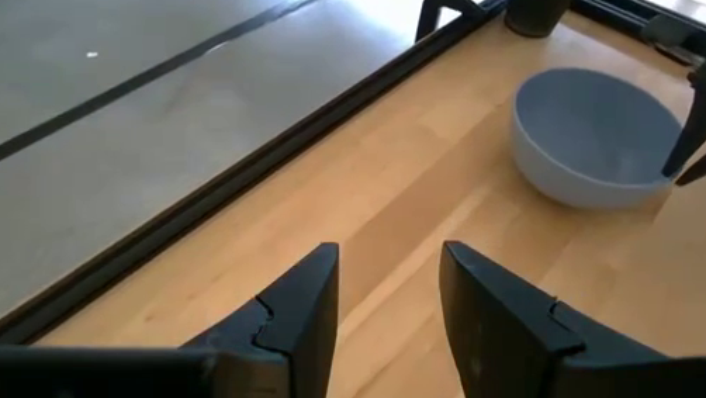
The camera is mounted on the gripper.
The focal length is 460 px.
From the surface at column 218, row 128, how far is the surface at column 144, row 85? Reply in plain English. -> The 3D distance between the surface at column 218, row 128 and the surface at column 144, row 85 comes to 0.41 metres.
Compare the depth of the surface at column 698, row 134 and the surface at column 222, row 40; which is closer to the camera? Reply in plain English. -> Out of the surface at column 698, row 134 and the surface at column 222, row 40, closest to the camera is the surface at column 698, row 134.
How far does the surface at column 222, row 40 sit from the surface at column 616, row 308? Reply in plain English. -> The estimated distance from the surface at column 222, row 40 to the surface at column 616, row 308 is 1.98 metres.
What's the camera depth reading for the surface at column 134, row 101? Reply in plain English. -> Relative to the camera, the surface at column 134, row 101 sits at a depth of 1.73 metres.
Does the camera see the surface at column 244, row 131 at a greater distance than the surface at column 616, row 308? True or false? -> true
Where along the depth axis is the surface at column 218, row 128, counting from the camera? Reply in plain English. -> The surface at column 218, row 128 has a depth from the camera of 1.66 metres.
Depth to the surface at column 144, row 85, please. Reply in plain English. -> The scene depth at the surface at column 144, row 85 is 1.79 metres.
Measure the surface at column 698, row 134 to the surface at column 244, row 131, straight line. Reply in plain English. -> The 3D distance between the surface at column 698, row 134 and the surface at column 244, row 131 comes to 1.49 metres.
